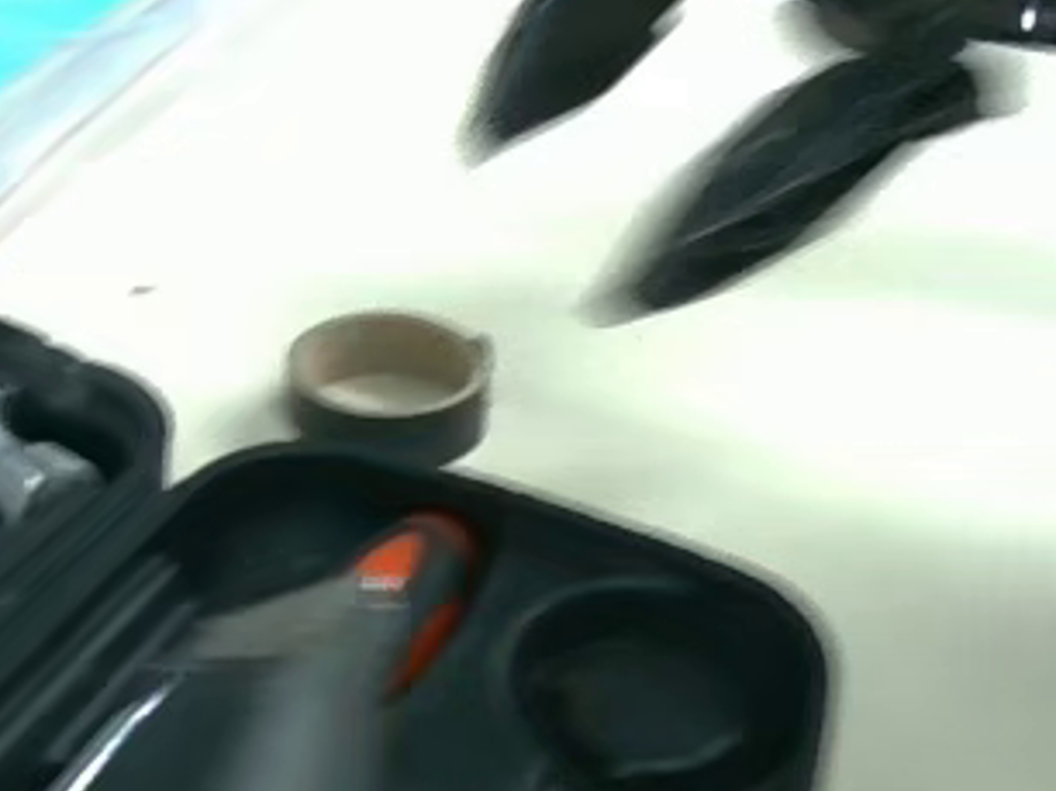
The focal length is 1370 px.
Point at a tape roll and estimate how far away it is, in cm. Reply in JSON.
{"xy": [343, 374], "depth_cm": 35.3}
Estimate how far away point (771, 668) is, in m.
0.254
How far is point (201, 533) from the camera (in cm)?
26.6
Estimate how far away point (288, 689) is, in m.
0.084
